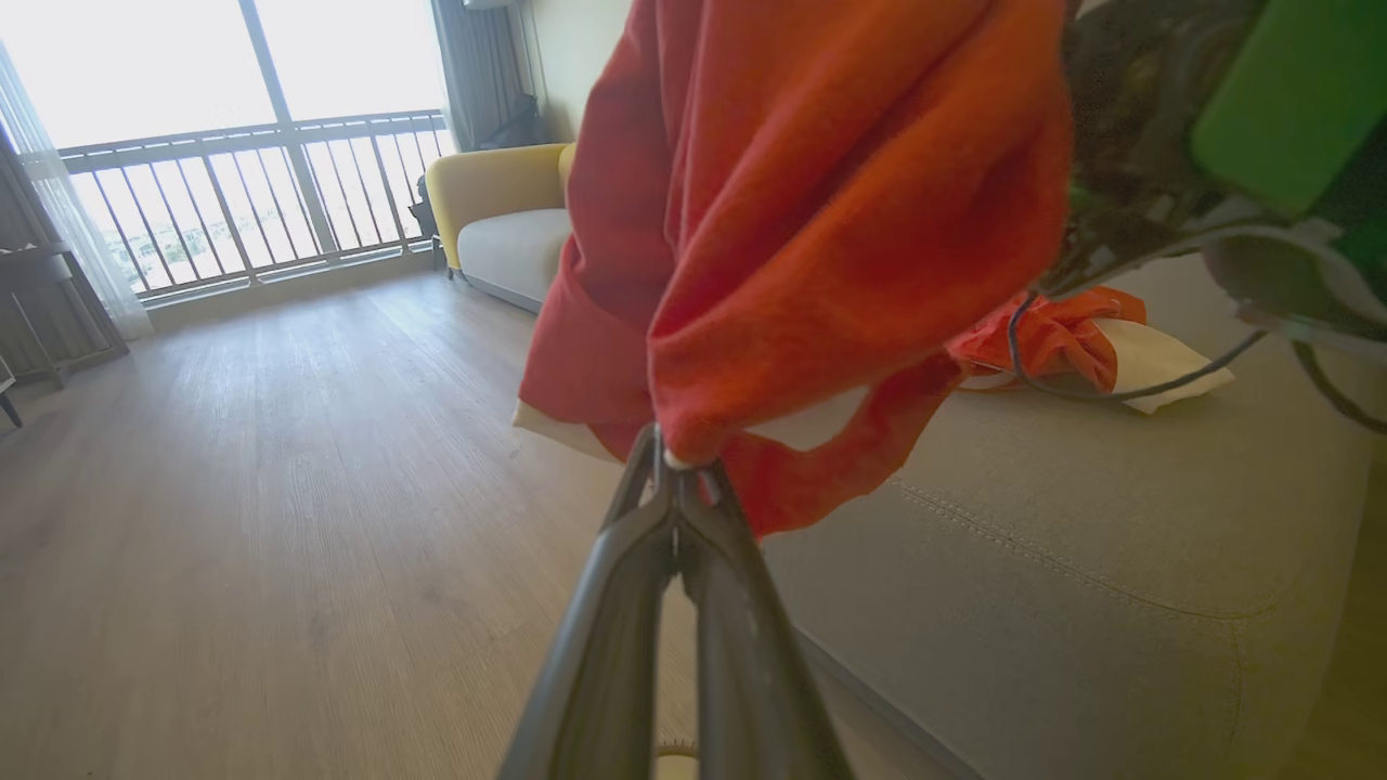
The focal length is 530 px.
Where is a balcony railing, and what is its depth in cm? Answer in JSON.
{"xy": [233, 204], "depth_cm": 268.5}
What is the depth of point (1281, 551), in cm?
33.0
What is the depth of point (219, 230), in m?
2.672
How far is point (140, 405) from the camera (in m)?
1.754
